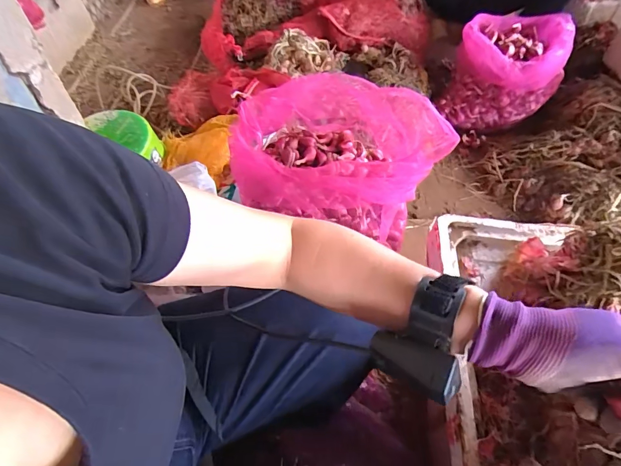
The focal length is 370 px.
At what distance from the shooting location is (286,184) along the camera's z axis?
589 mm

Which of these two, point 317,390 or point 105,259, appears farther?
point 317,390

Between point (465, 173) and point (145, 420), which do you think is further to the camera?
point (465, 173)

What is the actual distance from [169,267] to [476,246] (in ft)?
1.44

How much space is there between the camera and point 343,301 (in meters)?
0.35

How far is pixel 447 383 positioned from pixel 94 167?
0.892 ft

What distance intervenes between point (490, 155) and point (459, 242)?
2.615ft

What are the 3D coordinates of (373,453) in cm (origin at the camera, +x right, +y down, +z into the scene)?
(8.8, 30.8, 52.2)

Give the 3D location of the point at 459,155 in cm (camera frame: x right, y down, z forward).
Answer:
(50.4, -26.1, 126.3)

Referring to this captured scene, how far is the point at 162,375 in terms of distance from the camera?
271 millimetres

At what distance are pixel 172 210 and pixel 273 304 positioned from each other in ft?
0.78

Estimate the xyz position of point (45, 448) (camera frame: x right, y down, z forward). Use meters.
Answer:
(-0.150, 0.121, 0.211)

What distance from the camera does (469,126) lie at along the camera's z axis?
1301mm

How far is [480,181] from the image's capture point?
1.17 metres

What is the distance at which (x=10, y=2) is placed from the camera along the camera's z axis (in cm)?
53.5

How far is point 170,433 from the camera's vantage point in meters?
0.27

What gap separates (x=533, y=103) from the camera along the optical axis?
1.18 m

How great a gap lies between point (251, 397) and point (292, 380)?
0.06 metres

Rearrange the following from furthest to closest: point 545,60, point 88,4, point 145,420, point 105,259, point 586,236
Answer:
point 88,4, point 545,60, point 586,236, point 145,420, point 105,259

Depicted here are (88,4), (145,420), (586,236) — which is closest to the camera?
(145,420)

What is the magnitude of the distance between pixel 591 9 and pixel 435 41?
531mm

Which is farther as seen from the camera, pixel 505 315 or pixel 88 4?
pixel 88 4

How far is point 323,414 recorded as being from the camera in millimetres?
519
